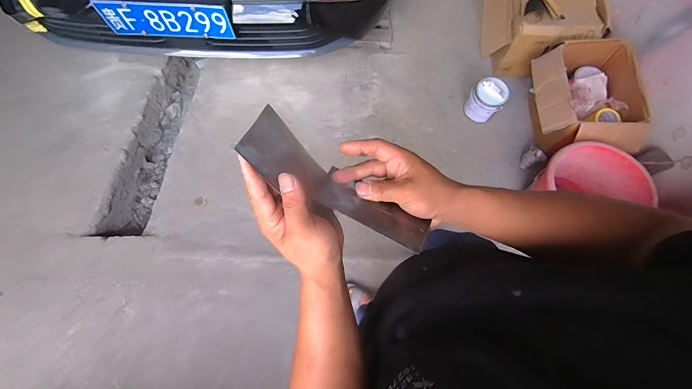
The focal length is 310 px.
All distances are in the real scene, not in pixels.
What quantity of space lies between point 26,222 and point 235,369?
3.742 ft

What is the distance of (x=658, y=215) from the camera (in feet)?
1.06

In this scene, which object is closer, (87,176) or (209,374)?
(209,374)

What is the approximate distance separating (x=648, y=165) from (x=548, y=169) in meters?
0.38

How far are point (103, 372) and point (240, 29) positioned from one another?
1450mm

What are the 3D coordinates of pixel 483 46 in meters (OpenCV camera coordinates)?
(0.784, -0.844, 1.741)

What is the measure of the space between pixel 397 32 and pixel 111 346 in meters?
2.10

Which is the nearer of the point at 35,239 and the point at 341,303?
the point at 341,303

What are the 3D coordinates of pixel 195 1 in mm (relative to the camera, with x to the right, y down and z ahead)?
(-513, -658, 1039)

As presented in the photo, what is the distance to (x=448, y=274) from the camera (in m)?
0.34

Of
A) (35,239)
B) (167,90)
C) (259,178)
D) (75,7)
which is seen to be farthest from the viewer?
(167,90)

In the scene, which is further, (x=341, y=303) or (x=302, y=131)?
(x=302, y=131)

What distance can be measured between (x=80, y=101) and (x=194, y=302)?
1.25 meters

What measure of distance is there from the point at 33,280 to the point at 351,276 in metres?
1.34

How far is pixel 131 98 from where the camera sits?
1.62 metres

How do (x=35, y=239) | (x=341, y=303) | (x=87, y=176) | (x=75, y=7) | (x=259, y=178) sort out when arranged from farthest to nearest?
1. (x=87, y=176)
2. (x=35, y=239)
3. (x=75, y=7)
4. (x=341, y=303)
5. (x=259, y=178)

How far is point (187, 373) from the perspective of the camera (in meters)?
1.20

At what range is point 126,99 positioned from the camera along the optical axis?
162.0 cm

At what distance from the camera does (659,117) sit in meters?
1.31

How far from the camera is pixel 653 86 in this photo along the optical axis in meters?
1.26

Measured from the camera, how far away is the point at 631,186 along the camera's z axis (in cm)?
119.2

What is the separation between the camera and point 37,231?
1343mm

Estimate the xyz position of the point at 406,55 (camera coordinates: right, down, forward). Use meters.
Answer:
(0.343, -0.786, 1.721)
